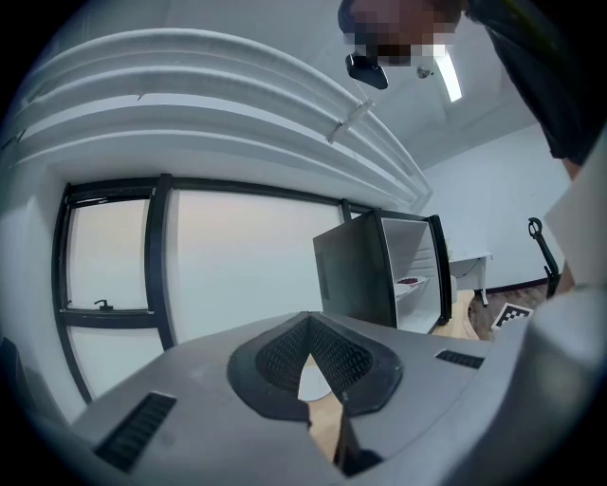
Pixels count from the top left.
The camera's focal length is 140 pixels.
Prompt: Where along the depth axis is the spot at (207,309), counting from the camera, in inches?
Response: 29.1 in

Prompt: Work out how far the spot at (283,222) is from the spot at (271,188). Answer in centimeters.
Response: 30.5 cm

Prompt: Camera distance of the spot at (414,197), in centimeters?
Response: 231.0 cm

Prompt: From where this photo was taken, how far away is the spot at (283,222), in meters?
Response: 1.168 m

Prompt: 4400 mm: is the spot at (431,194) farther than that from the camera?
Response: no

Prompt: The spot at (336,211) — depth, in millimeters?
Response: 1549 mm

